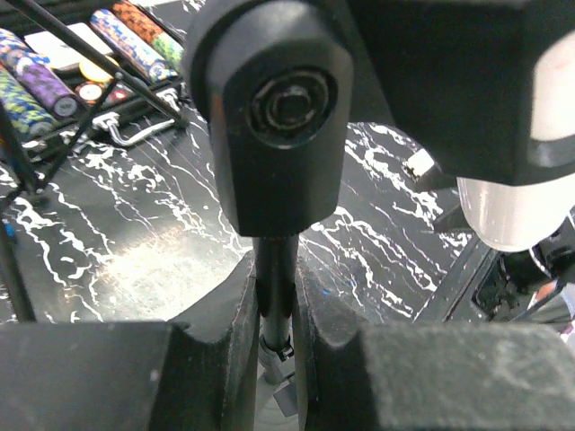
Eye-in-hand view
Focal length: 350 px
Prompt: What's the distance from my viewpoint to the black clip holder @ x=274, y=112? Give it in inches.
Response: 2.1 inches

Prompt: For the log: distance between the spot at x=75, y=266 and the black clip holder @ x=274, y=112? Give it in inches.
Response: 15.5 inches

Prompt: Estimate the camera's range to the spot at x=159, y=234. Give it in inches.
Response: 16.5 inches

